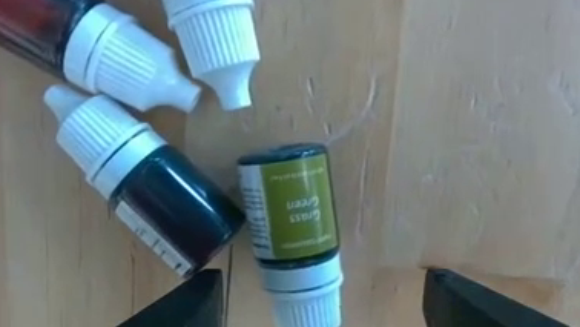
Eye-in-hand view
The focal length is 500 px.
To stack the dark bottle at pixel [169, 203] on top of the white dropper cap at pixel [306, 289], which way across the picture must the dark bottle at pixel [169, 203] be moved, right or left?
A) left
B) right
B
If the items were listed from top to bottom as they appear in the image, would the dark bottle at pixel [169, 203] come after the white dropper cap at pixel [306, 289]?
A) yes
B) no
B
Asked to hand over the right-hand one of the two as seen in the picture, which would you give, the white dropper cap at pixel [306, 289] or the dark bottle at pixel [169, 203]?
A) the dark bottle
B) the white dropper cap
B
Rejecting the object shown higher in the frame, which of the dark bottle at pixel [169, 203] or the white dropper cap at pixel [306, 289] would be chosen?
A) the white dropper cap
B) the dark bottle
A
